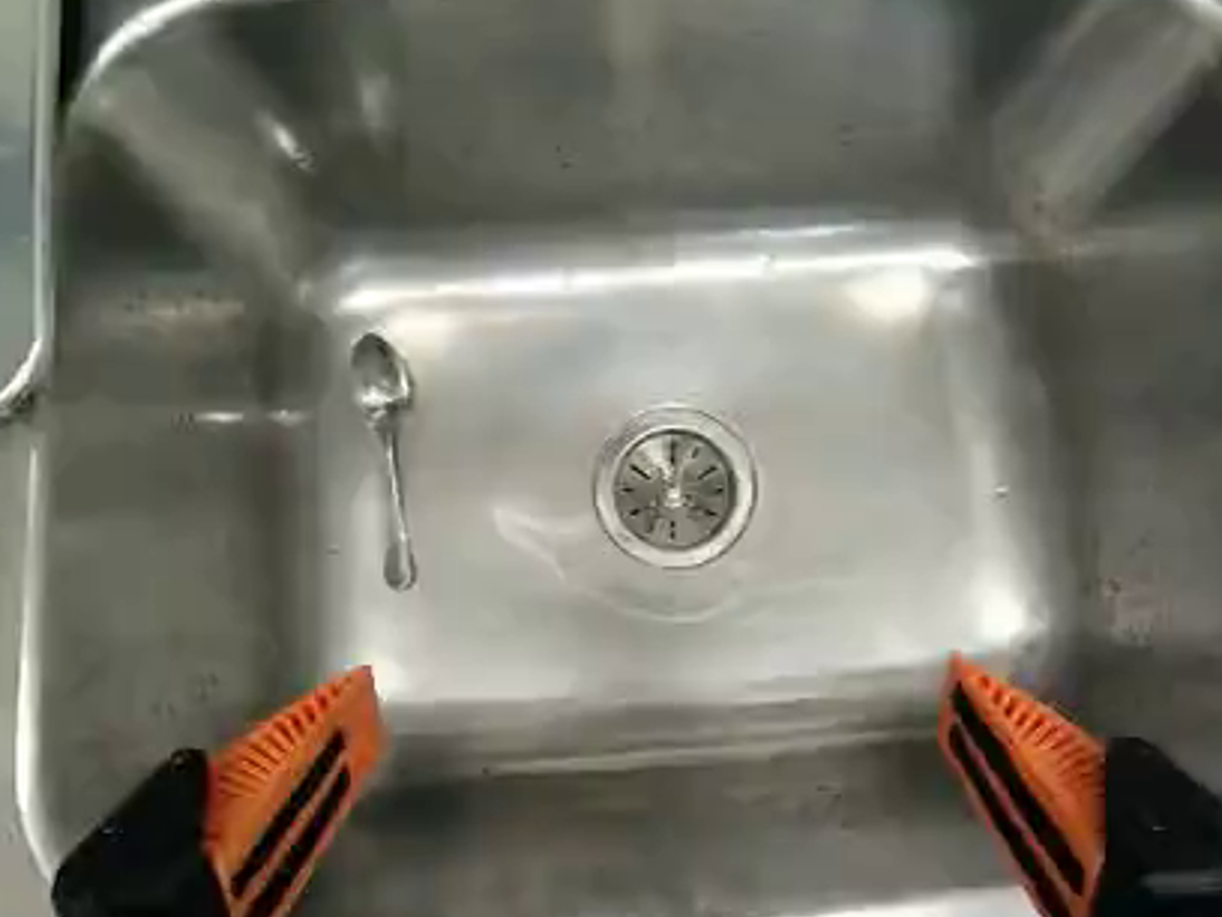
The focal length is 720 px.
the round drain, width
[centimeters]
~11.1 cm
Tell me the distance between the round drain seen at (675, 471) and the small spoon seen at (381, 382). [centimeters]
~21.1 cm
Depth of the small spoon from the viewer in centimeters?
~48.9 cm
